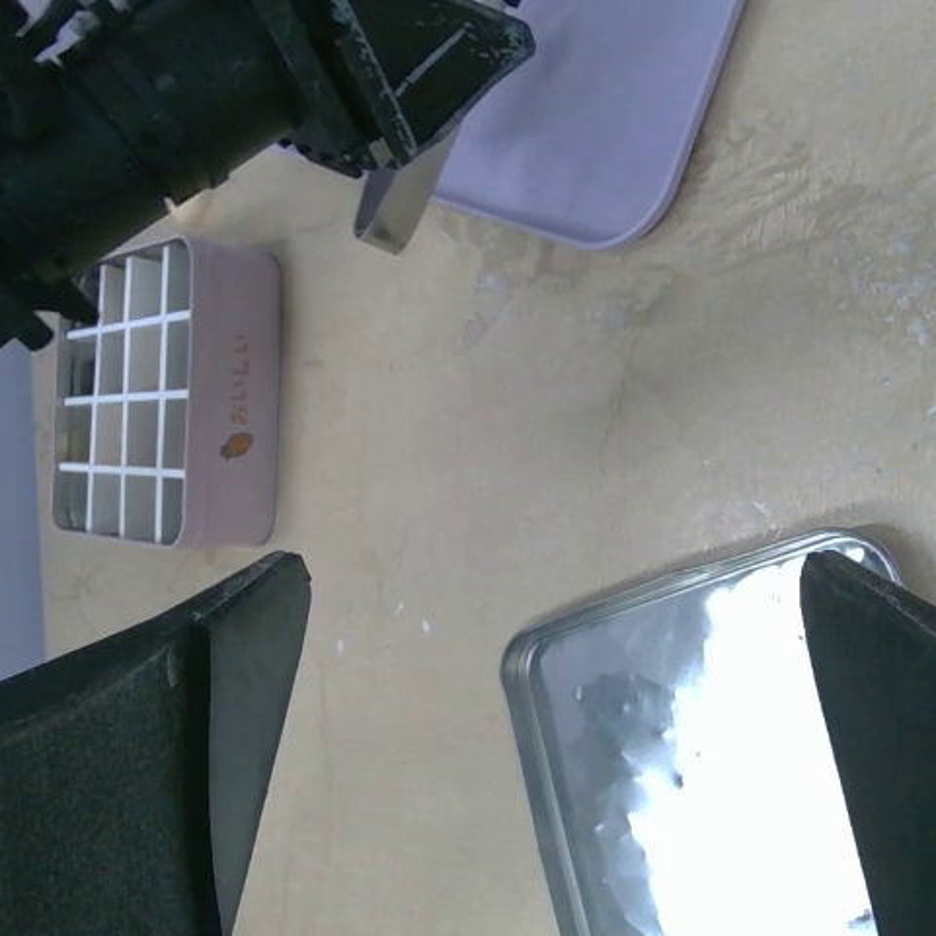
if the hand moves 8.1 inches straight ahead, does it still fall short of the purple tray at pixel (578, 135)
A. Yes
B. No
A.
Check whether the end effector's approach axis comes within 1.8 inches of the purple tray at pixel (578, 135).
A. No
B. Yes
A.
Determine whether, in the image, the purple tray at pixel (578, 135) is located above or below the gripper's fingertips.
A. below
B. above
B.
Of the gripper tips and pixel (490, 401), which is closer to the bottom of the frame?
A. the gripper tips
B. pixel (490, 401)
A.
